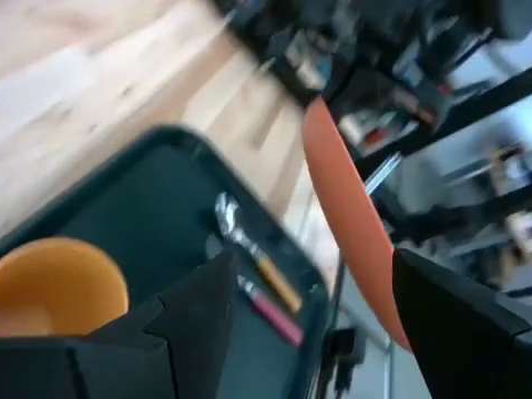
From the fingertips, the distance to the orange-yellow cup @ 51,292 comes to 24.5 centimetres.
